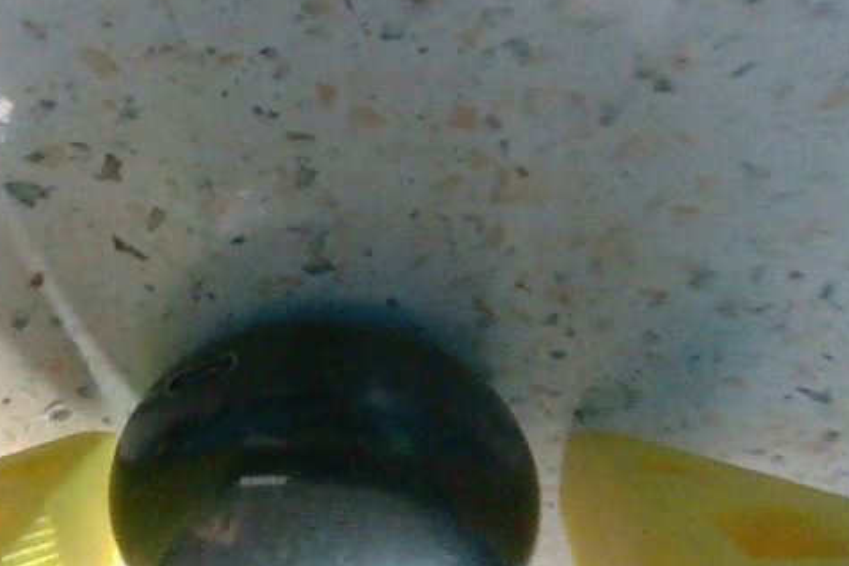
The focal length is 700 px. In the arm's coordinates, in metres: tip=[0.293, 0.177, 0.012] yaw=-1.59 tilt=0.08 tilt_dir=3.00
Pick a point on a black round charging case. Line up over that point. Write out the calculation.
Black round charging case: pixel (326, 486)
Where the gripper would land: (342, 465)
Error right in the picture ≈ -0.001 m
Error up in the picture ≈ 0.021 m (measured in the arm's xy plane; from this camera angle, the point appears below the landing spot)
Picture right, in the arm's axes = (cos(yaw), sin(yaw)) = (cos(-1.59), sin(-1.59)) = (-0.019, -1.000)
Picture up, in the arm's axes = (-sin(yaw), cos(yaw)) = (1.000, -0.019)
Move = error right × picture right + error up × picture up = -0.001 × (-0.019, -1.000) + 0.021 × (1.000, -0.019) = (0.021, 0.001) m
Target = tip + move = (0.293, 0.177) + (0.021, 0.001) = (0.314, 0.178) m
Distance to move = √(0.021² + 0.001²) = 0.021 m
Lined up before moving (within 0.02 m)? 0.021 ≥ 0.02, so no
